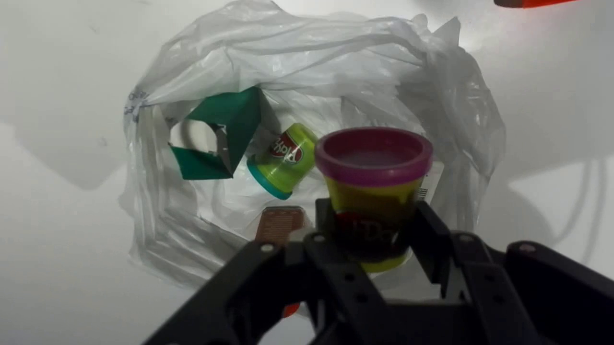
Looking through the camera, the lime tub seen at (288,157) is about 12 inches away.
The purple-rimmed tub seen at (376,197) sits 5 inches from the camera.
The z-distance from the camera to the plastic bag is 10 inches.
